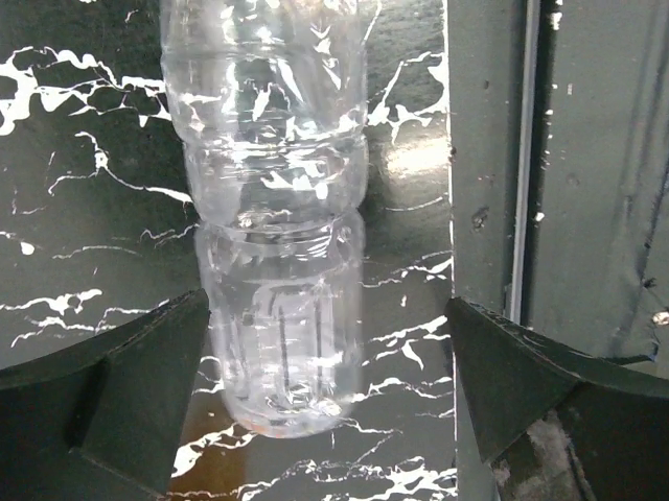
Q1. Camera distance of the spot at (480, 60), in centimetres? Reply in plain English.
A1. The camera sees the spot at (480, 60) at a depth of 17.0 cm.

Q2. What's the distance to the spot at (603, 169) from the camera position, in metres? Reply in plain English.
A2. The estimated depth of the spot at (603, 169) from the camera is 0.191 m.

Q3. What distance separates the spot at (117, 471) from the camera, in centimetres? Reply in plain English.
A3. The spot at (117, 471) sits 8.9 cm from the camera.

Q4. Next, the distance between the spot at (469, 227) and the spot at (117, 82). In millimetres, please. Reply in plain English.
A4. The estimated distance from the spot at (117, 82) to the spot at (469, 227) is 168 mm.

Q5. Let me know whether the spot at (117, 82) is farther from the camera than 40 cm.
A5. No

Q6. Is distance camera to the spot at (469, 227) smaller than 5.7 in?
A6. No

